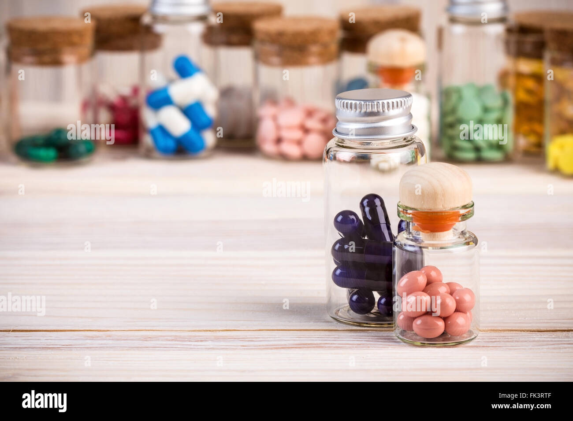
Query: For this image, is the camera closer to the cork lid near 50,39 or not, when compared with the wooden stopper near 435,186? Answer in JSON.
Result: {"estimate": false}
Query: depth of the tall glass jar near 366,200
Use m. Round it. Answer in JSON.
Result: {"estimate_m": 0.40}
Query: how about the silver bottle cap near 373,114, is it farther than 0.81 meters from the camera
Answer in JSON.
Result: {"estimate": false}
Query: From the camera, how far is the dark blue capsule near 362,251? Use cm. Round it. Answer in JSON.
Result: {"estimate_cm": 40}
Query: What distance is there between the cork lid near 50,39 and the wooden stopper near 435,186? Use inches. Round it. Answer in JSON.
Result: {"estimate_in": 11}
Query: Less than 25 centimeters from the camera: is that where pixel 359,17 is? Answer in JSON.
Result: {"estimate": false}
